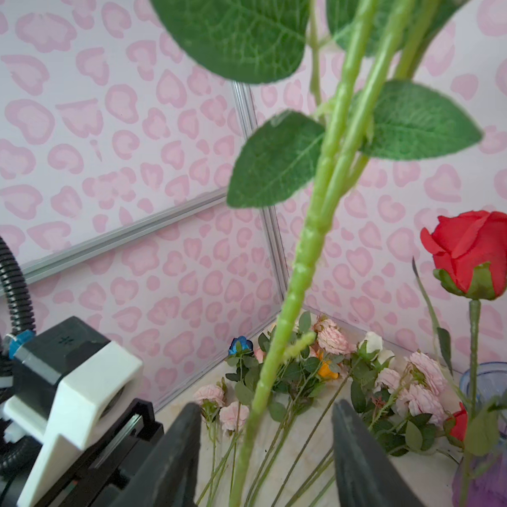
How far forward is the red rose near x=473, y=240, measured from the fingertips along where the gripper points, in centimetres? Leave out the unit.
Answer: 10.7
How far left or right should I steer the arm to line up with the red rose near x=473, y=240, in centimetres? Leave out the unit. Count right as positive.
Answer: 14.0
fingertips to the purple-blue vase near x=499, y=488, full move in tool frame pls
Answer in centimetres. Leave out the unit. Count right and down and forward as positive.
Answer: [26.2, 26.9, 10.6]
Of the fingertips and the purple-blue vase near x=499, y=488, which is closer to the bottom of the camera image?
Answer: the purple-blue vase near x=499, y=488
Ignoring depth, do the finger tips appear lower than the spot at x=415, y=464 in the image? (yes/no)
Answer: no
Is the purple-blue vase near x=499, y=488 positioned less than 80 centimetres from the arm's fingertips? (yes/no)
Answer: yes
